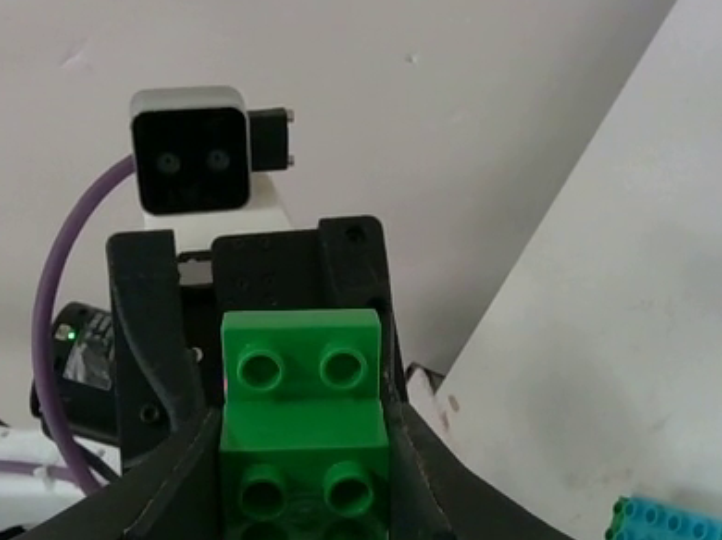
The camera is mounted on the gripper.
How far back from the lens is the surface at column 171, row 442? About 11.8 cm
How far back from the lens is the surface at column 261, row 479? About 12.7 cm
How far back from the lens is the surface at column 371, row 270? About 24.8 cm
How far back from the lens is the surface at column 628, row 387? About 47.1 cm
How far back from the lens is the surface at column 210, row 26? About 64.4 cm
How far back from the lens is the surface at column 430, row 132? About 70.9 cm
